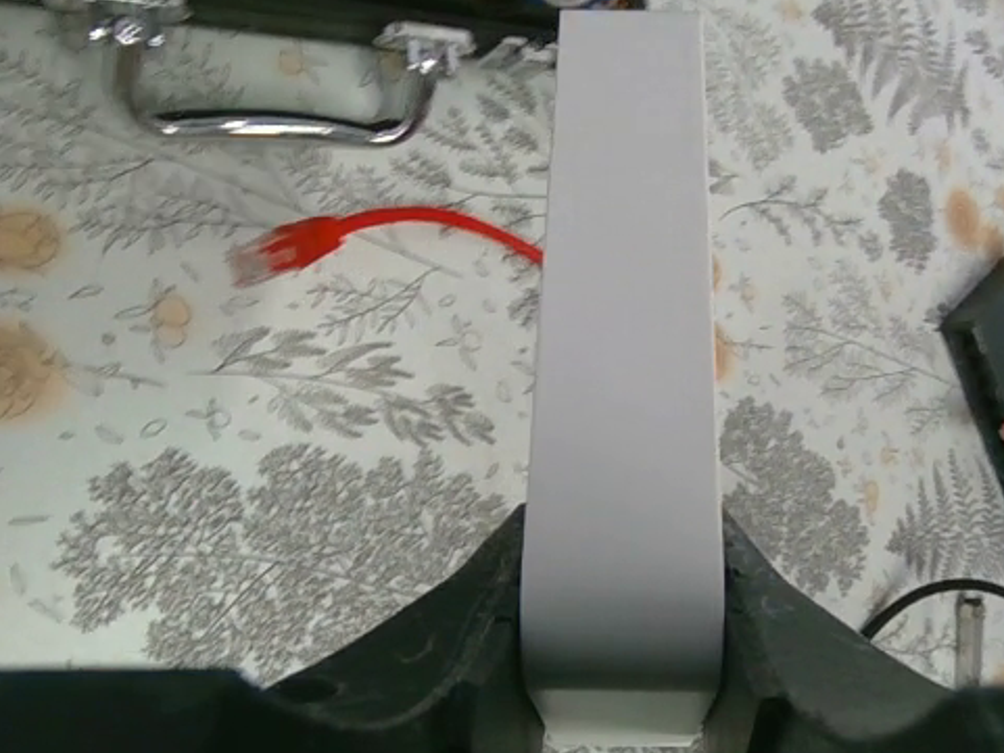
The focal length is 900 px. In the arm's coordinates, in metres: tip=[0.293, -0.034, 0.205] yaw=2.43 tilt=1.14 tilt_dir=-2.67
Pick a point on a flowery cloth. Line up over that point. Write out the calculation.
Flowery cloth: pixel (105, 462)
Where the gripper would land: (259, 522)
Offset right in the picture ≈ -0.046 m
Offset up in the picture ≈ 0.018 m
Picture right, in the arm's axes = (cos(yaw), sin(yaw)) = (cos(2.43), sin(2.43)) = (-0.757, 0.653)
Picture up, in the arm's axes = (-sin(yaw), cos(yaw)) = (-0.653, -0.757)
Move = offset right × picture right + offset up × picture up = -0.046 × (-0.757, 0.653) + 0.018 × (-0.653, -0.757) = (0.023, -0.044) m
Target = tip + move = (0.293, -0.034) + (0.023, -0.044) = (0.316, -0.078) m
Length of the move = √(0.023² + (-0.044)²) = 0.050 m
Already lined up (within 0.02 m)? 0.050 ≥ 0.02, so no
